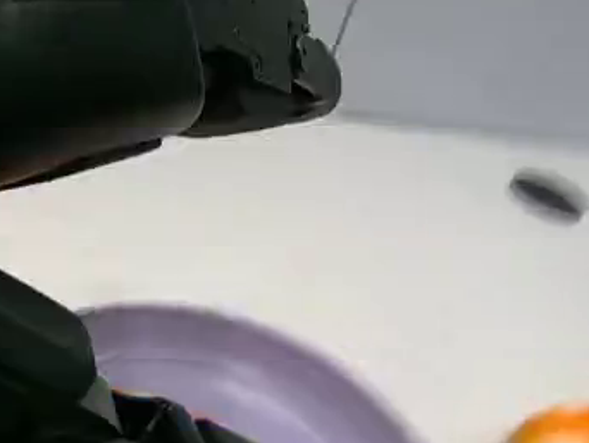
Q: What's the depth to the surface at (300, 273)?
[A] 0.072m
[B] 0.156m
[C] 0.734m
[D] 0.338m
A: D
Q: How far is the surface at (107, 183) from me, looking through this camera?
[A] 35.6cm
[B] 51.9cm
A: A
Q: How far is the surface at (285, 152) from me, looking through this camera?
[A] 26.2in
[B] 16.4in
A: B
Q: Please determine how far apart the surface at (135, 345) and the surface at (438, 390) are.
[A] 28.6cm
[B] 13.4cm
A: B
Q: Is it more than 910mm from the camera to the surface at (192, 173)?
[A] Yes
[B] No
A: B
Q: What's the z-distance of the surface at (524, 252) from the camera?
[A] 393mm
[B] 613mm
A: A
